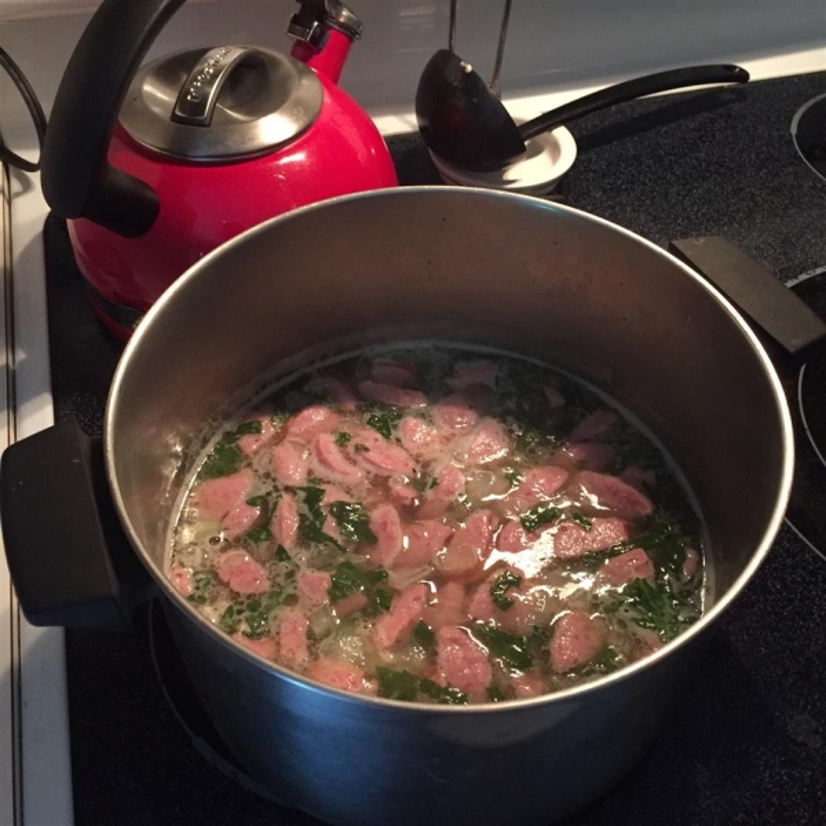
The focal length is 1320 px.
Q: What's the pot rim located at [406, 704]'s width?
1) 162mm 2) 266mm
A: 2) 266mm
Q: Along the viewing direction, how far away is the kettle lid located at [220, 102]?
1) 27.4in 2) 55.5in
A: 1) 27.4in
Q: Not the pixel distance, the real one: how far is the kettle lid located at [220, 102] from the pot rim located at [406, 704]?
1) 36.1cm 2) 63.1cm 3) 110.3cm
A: 1) 36.1cm
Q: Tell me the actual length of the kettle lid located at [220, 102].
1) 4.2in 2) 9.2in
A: 1) 4.2in
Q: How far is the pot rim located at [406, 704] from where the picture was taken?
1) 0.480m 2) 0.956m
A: 1) 0.480m
